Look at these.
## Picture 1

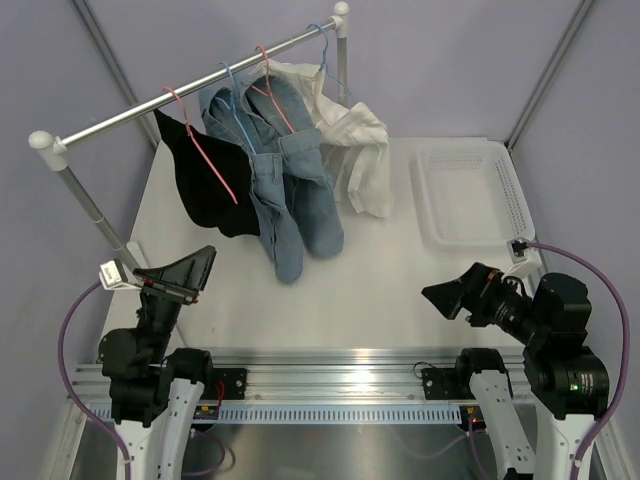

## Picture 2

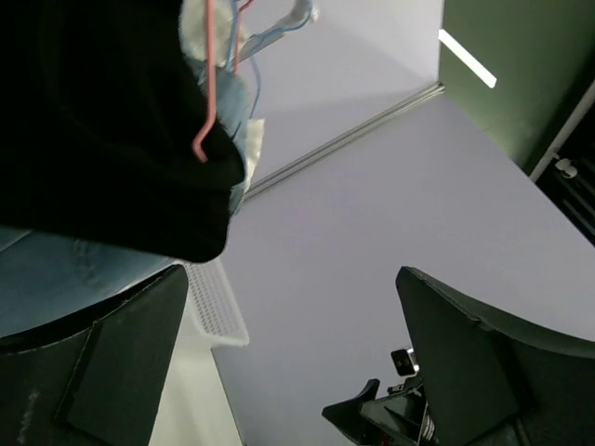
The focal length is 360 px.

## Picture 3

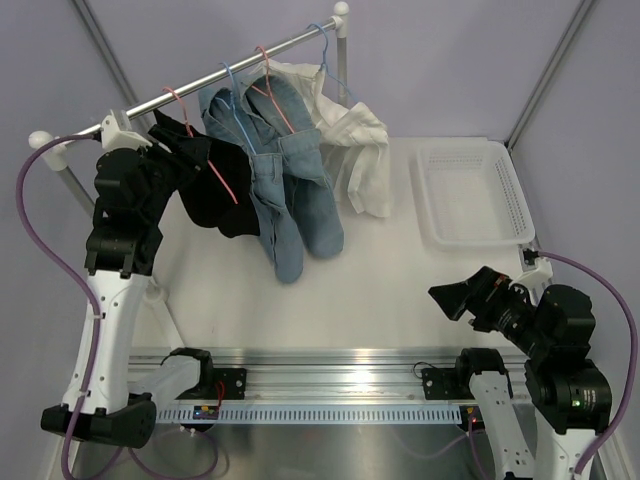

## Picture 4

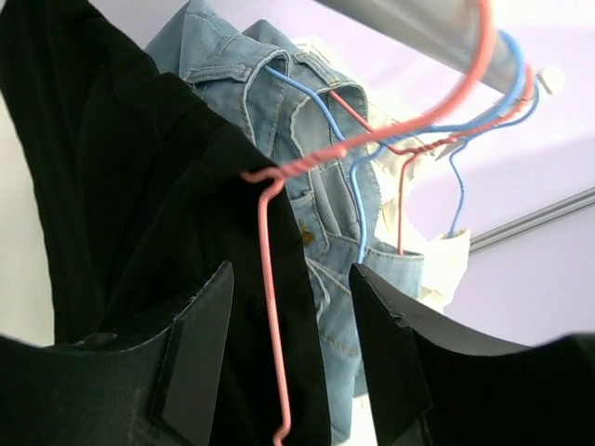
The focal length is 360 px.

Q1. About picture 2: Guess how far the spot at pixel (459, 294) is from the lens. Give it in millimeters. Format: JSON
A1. {"answer_mm": 109}

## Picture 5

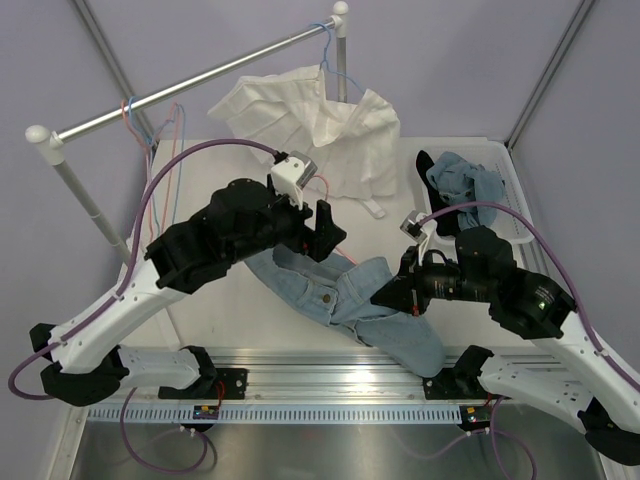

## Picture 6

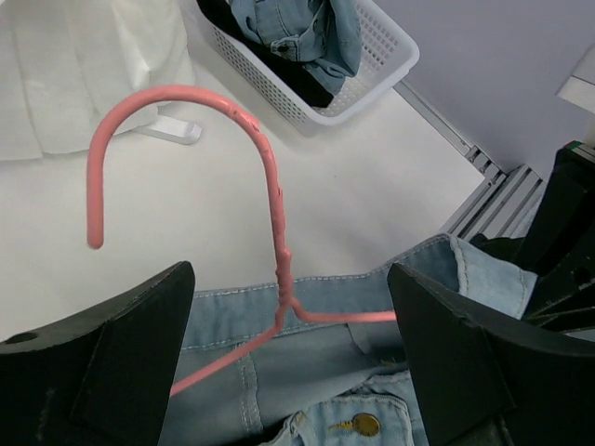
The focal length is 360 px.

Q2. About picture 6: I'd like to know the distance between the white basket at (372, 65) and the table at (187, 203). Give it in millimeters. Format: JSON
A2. {"answer_mm": 435}

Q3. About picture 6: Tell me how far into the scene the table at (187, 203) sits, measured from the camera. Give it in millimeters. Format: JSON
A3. {"answer_mm": 534}

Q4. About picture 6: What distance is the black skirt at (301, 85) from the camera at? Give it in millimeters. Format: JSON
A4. {"answer_mm": 566}

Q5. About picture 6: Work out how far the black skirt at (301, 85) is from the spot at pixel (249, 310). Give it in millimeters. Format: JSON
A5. {"answer_mm": 415}

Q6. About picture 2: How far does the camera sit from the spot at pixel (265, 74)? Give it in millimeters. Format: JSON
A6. {"answer_mm": 833}

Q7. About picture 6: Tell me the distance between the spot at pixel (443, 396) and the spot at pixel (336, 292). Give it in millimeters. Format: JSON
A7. {"answer_mm": 166}

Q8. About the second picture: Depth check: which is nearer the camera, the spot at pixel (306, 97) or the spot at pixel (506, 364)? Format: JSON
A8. {"answer": "spot at pixel (506, 364)"}

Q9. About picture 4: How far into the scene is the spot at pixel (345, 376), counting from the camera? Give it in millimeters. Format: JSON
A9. {"answer_mm": 253}

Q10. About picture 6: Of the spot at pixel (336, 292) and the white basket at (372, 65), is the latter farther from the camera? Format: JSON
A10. {"answer": true}

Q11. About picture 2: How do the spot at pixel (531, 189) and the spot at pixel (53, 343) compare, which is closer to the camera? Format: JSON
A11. {"answer": "spot at pixel (53, 343)"}

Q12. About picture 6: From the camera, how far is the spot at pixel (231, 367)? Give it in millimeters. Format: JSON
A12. {"answer_mm": 246}

